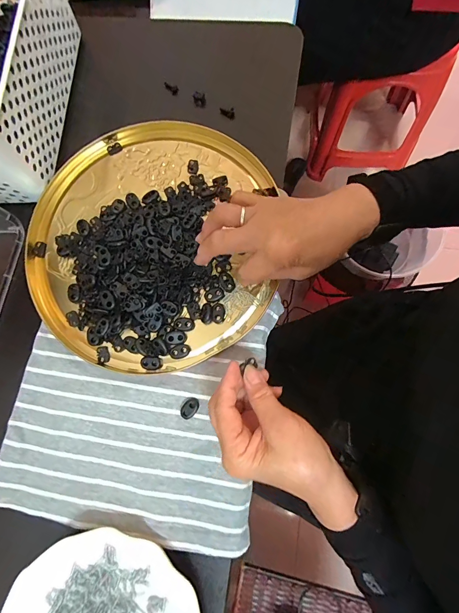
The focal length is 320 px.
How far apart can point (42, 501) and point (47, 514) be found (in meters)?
0.013

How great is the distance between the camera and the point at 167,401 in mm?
339

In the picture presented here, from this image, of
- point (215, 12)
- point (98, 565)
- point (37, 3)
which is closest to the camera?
point (98, 565)

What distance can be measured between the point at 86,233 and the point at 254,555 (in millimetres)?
722

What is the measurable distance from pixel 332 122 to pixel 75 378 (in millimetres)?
1067

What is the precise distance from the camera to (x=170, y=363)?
34.7 centimetres

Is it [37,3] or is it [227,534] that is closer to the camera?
[227,534]

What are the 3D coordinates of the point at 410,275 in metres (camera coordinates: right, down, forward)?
(0.368, -0.063, 0.657)

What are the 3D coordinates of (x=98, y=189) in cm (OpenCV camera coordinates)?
(-16.0, -14.4, 39.4)

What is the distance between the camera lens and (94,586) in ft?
0.986

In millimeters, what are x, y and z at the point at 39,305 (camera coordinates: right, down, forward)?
(-216, -1, 365)

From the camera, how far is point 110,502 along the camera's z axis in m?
0.320

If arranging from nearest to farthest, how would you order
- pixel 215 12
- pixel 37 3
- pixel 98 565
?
pixel 98 565 → pixel 37 3 → pixel 215 12

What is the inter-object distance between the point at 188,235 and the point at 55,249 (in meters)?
0.162

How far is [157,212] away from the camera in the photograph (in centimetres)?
36.8

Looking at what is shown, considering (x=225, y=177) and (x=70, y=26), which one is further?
(x=70, y=26)

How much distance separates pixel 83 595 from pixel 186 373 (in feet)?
0.733

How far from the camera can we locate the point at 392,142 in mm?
1246

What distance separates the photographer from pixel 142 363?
0.347 meters

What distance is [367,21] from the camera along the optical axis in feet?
2.234

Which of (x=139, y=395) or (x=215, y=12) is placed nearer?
(x=139, y=395)

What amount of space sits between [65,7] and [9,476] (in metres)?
0.564

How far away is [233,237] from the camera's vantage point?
293 mm
